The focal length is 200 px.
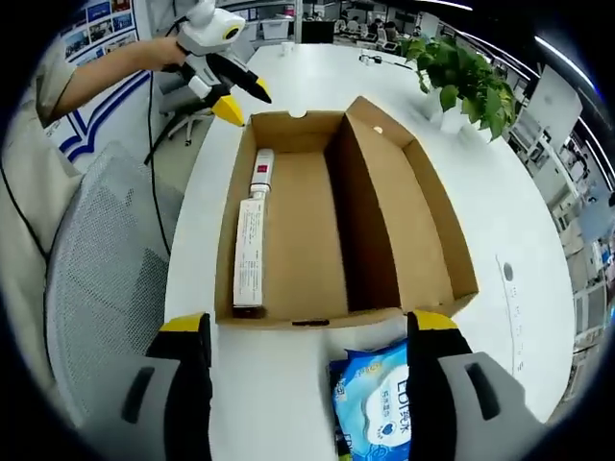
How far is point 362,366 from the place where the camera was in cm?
15.9

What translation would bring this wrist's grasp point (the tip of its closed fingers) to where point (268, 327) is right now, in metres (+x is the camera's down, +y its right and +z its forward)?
(0.022, -0.042, 0.014)

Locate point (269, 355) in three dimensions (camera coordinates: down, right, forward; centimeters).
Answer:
(14.9, -4.5, 19.8)

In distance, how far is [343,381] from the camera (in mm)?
154

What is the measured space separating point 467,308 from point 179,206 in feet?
1.667

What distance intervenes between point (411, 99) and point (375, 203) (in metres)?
0.628

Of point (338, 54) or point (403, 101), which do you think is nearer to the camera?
point (403, 101)

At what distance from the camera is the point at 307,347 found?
205mm

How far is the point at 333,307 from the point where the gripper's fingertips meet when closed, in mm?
108

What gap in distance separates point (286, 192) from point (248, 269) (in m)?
0.155

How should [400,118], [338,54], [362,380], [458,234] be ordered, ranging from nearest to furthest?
[362,380] < [458,234] < [400,118] < [338,54]

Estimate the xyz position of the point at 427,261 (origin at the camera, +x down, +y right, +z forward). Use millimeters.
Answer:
(41, 139, 206)

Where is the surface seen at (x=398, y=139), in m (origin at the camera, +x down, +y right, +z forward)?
(-0.164, 0.168, 0.329)

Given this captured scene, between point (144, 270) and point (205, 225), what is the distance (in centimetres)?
12.3

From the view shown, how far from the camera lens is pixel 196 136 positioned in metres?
1.562

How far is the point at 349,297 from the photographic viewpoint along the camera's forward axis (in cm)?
23.2

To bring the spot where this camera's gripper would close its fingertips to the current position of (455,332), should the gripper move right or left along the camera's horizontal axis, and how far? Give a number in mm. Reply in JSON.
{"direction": "right", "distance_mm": 56}

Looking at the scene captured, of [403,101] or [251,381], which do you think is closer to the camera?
[251,381]

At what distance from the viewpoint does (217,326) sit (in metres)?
0.210

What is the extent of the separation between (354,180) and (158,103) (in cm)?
216.4

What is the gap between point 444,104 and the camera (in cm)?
33.0

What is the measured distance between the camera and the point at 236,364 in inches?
7.43

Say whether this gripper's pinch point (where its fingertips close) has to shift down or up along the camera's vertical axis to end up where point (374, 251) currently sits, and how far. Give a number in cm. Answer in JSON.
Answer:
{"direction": "up", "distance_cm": 3.0}

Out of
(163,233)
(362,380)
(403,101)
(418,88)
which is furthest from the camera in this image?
(418,88)

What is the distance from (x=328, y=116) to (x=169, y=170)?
1.634 metres

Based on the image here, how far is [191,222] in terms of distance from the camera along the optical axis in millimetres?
280

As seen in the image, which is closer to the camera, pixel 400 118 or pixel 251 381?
pixel 251 381
